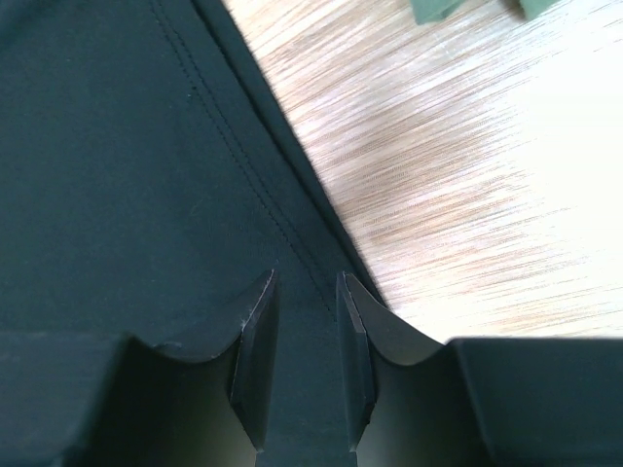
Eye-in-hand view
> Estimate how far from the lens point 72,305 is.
25.2 centimeters
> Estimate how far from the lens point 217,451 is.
6.9 centimeters
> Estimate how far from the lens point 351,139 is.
15.1 centimeters
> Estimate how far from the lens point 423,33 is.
13.0 centimeters
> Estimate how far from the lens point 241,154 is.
16.9 centimeters
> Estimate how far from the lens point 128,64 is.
17.3 centimeters
